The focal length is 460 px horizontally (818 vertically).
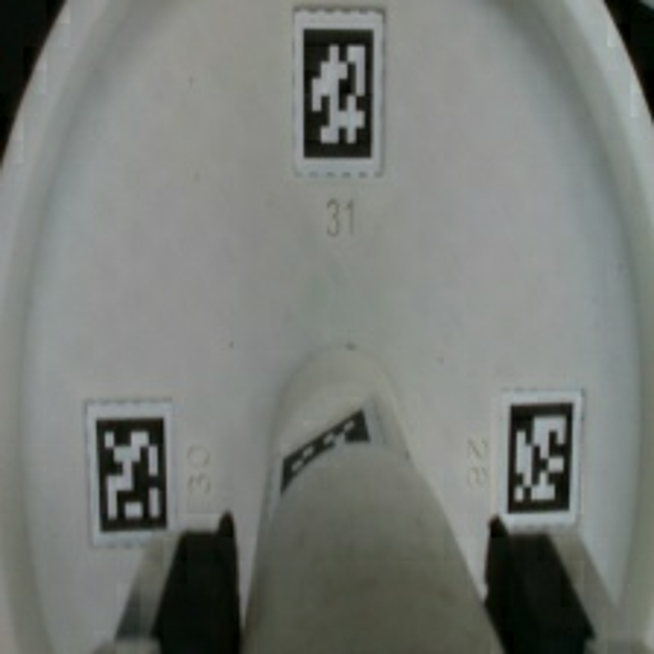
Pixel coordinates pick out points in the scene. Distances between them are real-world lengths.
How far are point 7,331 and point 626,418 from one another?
7.33 inches

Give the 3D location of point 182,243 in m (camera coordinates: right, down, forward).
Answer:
(-0.044, -0.013, 0.137)

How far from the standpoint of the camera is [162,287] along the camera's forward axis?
0.453ft

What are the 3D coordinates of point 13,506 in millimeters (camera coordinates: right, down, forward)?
(-94, 31, 136)

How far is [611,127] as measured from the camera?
135mm

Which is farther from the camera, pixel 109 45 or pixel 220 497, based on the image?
pixel 220 497

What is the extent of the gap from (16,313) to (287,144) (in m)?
0.082

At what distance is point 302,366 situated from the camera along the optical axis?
0.464 feet

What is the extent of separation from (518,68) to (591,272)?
0.138 feet

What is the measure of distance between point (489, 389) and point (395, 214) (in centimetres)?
4.3

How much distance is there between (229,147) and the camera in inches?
5.30

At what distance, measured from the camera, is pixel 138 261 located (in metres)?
0.137

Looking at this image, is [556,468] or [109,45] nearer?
[109,45]

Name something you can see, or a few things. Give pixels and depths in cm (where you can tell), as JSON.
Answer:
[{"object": "post", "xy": [351, 483]}, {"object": "disc", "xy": [322, 293], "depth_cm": 14.0}]

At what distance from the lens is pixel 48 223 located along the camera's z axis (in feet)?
0.433

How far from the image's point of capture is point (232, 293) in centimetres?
13.9

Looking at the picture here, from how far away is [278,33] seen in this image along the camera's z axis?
132 millimetres
